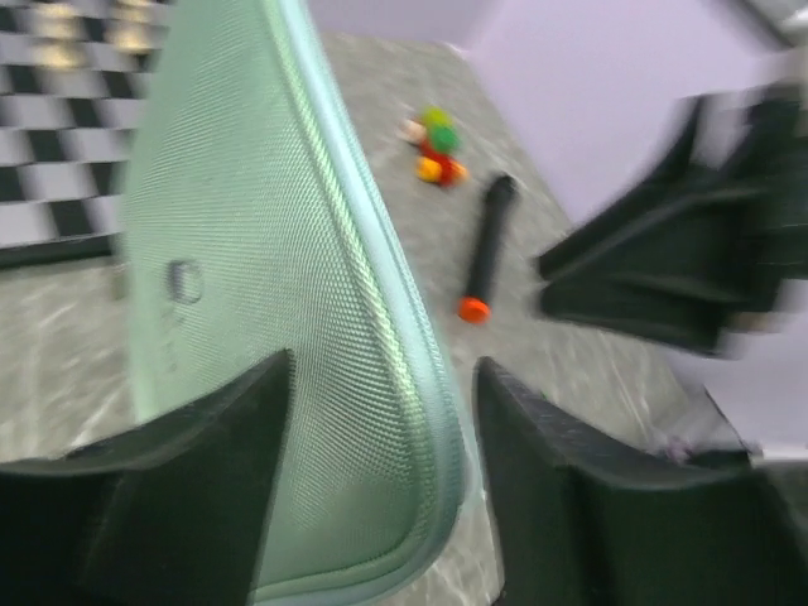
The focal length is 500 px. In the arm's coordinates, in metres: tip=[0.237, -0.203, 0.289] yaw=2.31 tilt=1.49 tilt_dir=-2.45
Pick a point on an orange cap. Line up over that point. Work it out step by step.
Orange cap: pixel (472, 309)
Spot straight below the gripper: (202, 519)
Offset right in the picture ≈ 0.232 m
Offset up in the picture ≈ 0.239 m
Picture right, in the arm's axes = (cos(yaw), sin(yaw)) = (cos(2.31), sin(2.31)) = (-0.674, 0.739)
Picture up, in the arm's axes = (-sin(yaw), cos(yaw)) = (-0.739, -0.674)
Move = offset right × picture right + offset up × picture up = 0.232 × (-0.674, 0.739) + 0.239 × (-0.739, -0.674) = (-0.333, 0.010) m
Goal = tip + move = (0.237, -0.203) + (-0.333, 0.010) = (-0.096, -0.193) m
Distance to move = √((-0.333)² + 0.010²) = 0.333 m
Lined up before the move (within 0.02 m)? 0.333 ≥ 0.02, so no
